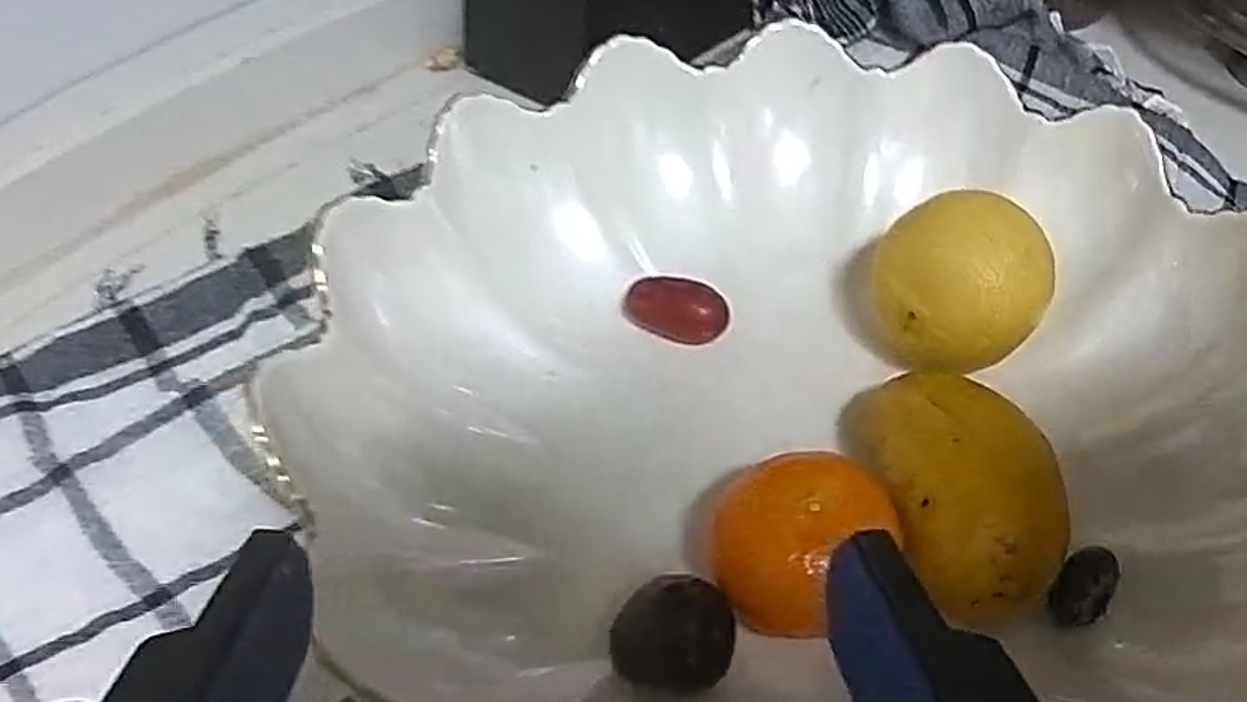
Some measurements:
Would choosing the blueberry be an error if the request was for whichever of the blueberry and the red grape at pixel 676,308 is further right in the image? no
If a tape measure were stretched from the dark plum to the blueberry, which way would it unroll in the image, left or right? right
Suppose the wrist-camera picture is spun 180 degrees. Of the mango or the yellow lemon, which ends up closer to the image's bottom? the yellow lemon
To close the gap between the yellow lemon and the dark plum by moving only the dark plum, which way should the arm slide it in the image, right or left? right
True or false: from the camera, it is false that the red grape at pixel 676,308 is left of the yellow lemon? false
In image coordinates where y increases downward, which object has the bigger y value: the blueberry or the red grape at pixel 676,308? the blueberry
